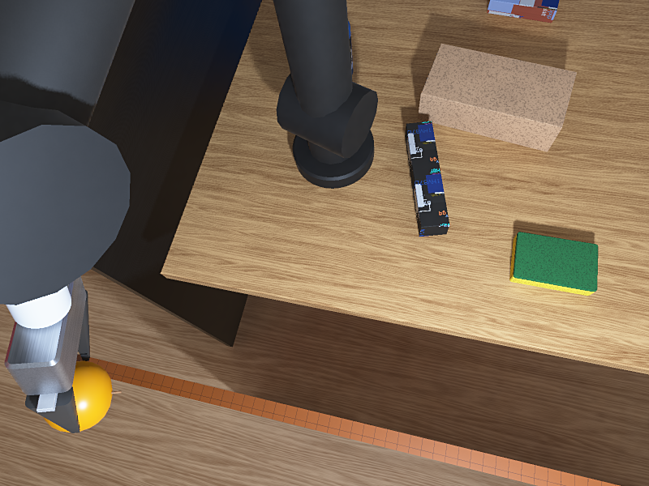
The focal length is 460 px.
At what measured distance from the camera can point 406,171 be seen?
2.588 ft

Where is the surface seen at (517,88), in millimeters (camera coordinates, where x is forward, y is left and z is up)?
(746, -314, 252)

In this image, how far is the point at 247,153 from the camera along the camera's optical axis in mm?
838

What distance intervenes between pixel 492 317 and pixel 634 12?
66.8 centimetres

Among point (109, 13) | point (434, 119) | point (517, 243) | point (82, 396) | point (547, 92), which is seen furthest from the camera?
point (434, 119)

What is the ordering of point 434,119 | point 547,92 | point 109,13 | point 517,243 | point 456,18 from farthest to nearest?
point 456,18
point 434,119
point 547,92
point 517,243
point 109,13

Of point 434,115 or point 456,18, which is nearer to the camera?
point 434,115

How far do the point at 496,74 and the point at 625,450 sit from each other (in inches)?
47.26

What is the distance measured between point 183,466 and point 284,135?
3.734ft

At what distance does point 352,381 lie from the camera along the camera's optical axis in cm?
147.8

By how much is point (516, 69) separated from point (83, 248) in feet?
2.40

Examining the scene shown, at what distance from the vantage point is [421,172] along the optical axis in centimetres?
74.2

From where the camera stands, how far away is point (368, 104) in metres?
0.68

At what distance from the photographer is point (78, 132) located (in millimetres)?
236

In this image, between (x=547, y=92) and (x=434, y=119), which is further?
(x=434, y=119)

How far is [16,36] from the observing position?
22.3 cm

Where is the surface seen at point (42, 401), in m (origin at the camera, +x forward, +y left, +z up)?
(0.377, 0.232, -0.131)

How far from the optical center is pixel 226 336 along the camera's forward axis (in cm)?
149.0

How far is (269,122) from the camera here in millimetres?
859

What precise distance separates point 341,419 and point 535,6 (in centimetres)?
81.8

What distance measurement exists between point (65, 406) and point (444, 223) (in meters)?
0.54

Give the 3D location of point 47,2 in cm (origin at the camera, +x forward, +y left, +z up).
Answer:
(22.5, 13.6, 11.8)

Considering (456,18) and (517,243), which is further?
(456,18)
